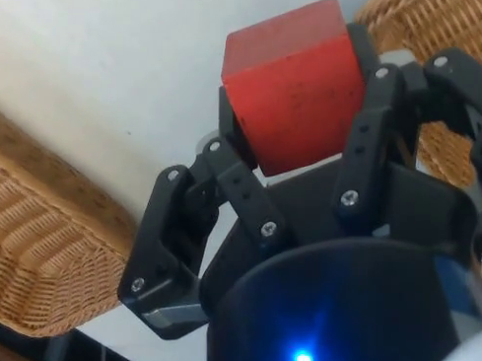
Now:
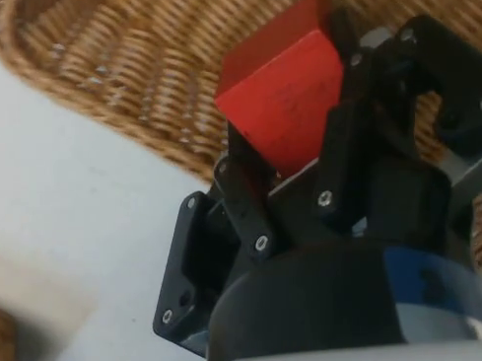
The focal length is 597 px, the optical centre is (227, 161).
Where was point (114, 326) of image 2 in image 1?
[216, 247]
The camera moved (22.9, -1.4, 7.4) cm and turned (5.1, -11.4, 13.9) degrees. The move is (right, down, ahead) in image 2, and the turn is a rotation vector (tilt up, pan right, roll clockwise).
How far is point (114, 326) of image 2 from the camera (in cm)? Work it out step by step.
In image 1: (216, 247)
Lens distortion: small
Without the rotation = (216, 247) rotated by (-5.1, 11.4, -13.9) degrees = (364, 289)
Shift in x = 364 - 114 = 250 px
Pixels from centre = 364 - 227 = 137 px
Depth = (focal length * move right - pixels from centre * move ahead) / shift = (597 * 22.9 - 137 * 7.4) / 250 = (13671.3 - 1013.8) / 250 = 12657.5 / 250 = 50.6 cm
